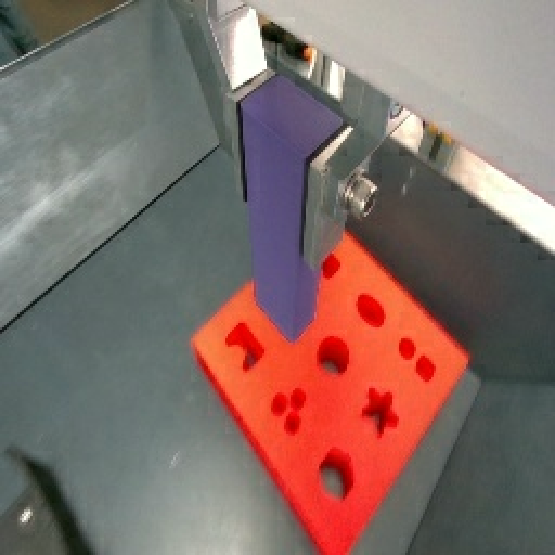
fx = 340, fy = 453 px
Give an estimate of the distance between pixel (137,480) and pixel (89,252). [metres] 0.265
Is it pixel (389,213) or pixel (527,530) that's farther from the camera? pixel (389,213)
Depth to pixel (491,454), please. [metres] 0.359
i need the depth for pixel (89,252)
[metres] 0.502
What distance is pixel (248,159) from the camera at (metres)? 0.147
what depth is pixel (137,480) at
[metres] 0.375
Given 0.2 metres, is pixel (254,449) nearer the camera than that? no
